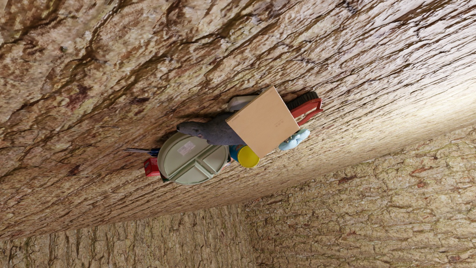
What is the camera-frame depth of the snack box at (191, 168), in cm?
117.7
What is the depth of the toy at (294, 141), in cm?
137.7
